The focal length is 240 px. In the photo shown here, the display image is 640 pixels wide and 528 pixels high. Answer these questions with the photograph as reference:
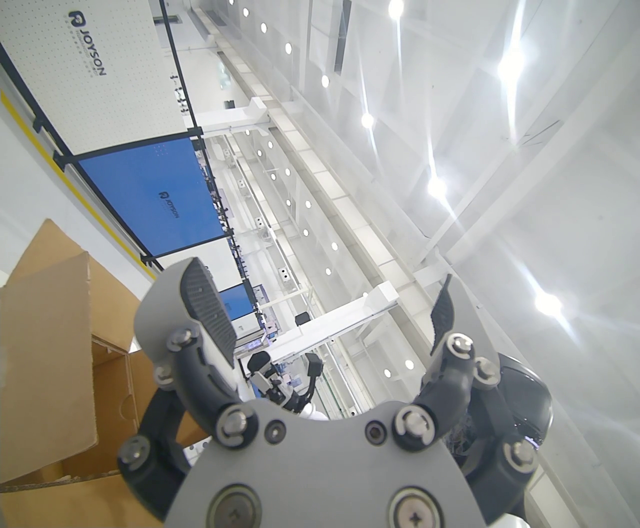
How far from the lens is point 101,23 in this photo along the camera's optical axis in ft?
4.31

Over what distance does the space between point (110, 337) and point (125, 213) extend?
8.542 ft

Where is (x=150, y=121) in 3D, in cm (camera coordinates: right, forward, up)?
(-147.2, 190.2, 119.8)

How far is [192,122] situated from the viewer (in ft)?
6.80

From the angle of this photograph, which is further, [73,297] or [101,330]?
[101,330]

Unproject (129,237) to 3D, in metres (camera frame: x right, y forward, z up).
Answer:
(-2.210, 2.594, 0.300)

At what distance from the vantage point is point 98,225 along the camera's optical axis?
210.7 centimetres

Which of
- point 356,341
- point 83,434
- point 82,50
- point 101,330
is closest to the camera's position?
point 83,434

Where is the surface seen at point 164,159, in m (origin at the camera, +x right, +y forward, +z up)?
(-1.526, 2.180, 0.988)

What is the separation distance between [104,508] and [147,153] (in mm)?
2596

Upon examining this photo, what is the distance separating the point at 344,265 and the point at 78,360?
688.2 cm

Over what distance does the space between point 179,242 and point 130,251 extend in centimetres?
54.5

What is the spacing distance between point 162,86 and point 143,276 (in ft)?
6.60

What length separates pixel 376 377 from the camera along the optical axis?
7.08m

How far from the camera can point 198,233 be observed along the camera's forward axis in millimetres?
3060

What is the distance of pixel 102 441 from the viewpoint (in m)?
0.40

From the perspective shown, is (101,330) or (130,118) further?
(130,118)

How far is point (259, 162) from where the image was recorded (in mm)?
7662

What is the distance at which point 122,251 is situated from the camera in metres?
2.43

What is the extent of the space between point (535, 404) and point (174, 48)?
2.68 meters

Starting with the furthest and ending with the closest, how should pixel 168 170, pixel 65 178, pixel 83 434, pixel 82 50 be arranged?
pixel 168 170, pixel 65 178, pixel 82 50, pixel 83 434

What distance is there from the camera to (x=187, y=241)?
3.06 m

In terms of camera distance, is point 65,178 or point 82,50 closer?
point 82,50
